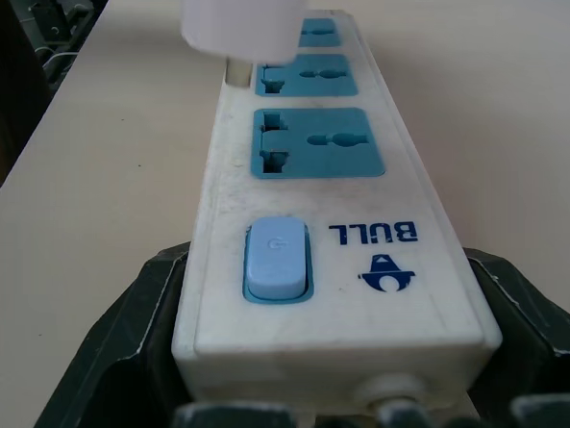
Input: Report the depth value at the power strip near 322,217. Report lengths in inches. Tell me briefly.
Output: About 3.0 inches from the camera.
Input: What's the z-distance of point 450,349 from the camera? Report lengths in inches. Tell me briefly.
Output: About 2.4 inches.
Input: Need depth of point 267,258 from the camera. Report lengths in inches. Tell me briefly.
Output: The depth is 2.6 inches.
